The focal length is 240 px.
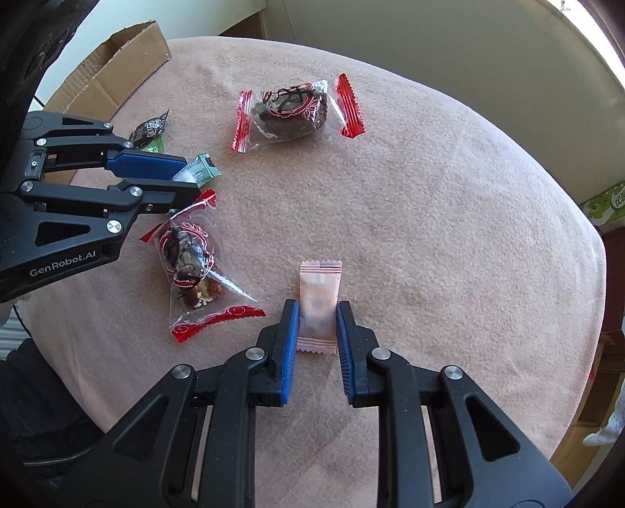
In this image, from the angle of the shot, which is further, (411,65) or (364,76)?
(411,65)

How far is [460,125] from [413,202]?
9.6 centimetres

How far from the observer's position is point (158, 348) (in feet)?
0.39

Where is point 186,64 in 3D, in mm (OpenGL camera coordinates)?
(-141, 202, -180)

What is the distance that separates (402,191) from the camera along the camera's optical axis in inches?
5.54

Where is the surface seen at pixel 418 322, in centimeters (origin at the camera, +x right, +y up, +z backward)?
(5.9, -4.3, -12.1)

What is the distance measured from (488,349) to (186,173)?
0.23 metres

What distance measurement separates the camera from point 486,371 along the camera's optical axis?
0.11m

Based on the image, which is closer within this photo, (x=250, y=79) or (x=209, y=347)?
(x=209, y=347)

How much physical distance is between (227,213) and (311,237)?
5.3 cm

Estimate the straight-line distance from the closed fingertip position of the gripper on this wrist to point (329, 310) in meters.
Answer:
0.01

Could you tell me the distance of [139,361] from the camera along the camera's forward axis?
0.374 feet

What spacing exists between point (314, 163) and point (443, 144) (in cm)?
9.9

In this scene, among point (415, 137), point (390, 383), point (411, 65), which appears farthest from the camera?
point (411, 65)

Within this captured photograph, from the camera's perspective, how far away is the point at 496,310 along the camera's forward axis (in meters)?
0.12

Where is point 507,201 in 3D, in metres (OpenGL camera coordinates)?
(0.148, 0.035, -0.138)

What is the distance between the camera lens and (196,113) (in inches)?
6.30

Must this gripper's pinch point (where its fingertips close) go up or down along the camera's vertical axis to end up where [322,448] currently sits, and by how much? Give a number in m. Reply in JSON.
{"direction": "down", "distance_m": 0.080}

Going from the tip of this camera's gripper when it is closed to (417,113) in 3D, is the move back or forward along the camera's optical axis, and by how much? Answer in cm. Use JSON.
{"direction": "forward", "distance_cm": 2.8}

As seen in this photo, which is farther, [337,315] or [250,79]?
[250,79]

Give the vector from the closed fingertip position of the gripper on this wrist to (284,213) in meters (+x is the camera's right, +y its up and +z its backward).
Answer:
(-0.018, 0.056, -0.010)

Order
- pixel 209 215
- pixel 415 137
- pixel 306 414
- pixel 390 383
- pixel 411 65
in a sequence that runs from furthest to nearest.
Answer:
pixel 411 65
pixel 415 137
pixel 209 215
pixel 306 414
pixel 390 383

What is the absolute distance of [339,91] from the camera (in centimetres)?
13.4

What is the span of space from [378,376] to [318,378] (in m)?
0.06

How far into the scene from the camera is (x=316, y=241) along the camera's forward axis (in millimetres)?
135

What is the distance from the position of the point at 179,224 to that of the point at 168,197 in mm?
22

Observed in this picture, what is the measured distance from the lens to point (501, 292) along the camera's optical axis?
12.4 centimetres
